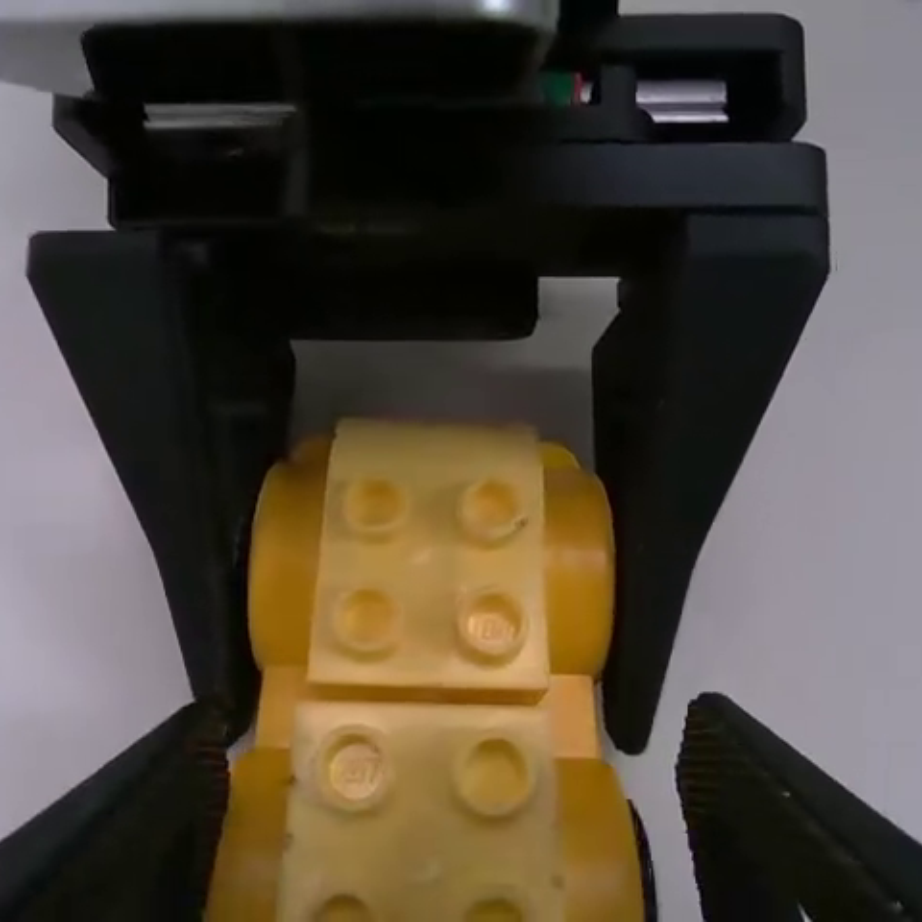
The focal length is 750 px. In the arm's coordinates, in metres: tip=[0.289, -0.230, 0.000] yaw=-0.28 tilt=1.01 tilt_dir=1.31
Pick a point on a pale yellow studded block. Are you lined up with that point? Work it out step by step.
Pale yellow studded block: at (421, 805)
Where the gripper would land, going straight down: (456, 740)
Offset right in the picture ≈ -0.004 m
Offset up in the picture ≈ -0.008 m
Picture right, in the arm's axes = (cos(yaw), sin(yaw)) = (cos(-0.28), sin(-0.28)) = (0.961, -0.276)
Picture up, in the arm's axes = (-sin(yaw), cos(yaw)) = (0.276, 0.961)
Move = offset right * picture right + offset up * picture up = -0.004 * (0.961, -0.276) + (-0.008) * (0.276, 0.961) = (-0.006, -0.007) m
Goal = tip + move = (0.289, -0.230) + (-0.006, -0.007) = (0.283, -0.237) m
Distance to move = sqrt((-0.006)^2 + (-0.007)^2) = 0.009 m
Lined up (within 0.02 m)? 0.009 < 0.02, so yes
